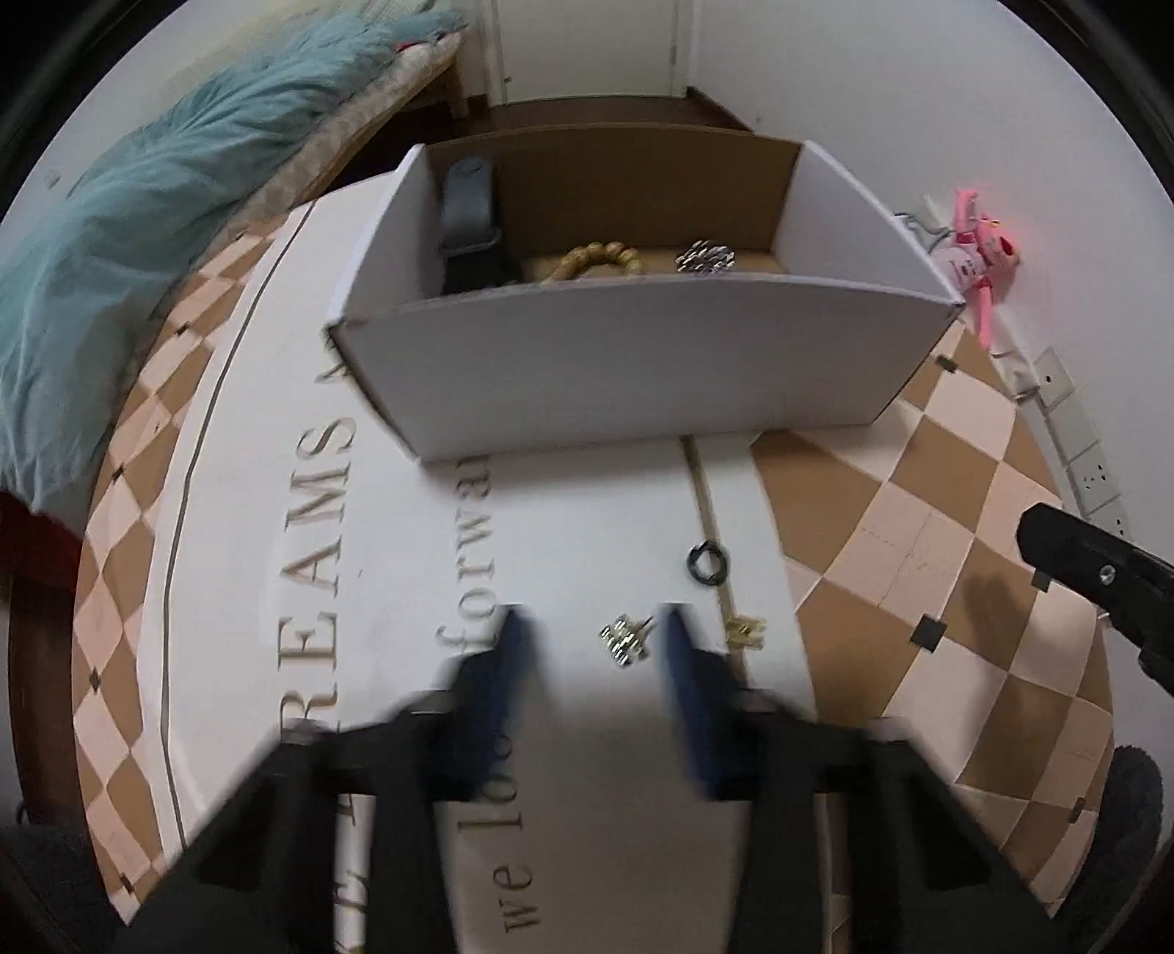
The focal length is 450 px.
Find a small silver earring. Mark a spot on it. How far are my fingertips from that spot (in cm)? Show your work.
Where the fingertips would meet: pixel (589, 616), depth ≈ 13.1 cm
Small silver earring: pixel (624, 641), depth ≈ 12.7 cm
Ahead = object depth - fingertip depth = 12.7 - 13.1 = -0.4 cm
Right of the fingertips ≈ 1.0 cm
Down from the fingertips ≈ 0.7 cm
Total distance = √(ahead² + right² + down²) = √((-0.4)² + 1.0² + 0.7²) = 1.3 cm
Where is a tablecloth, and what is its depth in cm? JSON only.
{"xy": [916, 529], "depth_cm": 13.8}
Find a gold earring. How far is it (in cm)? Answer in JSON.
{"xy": [748, 630], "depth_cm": 12.7}
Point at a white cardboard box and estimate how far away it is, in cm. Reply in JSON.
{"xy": [624, 352], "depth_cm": 11.1}
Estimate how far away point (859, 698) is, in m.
0.12
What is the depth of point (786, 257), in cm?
19.1
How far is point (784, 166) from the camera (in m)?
0.15
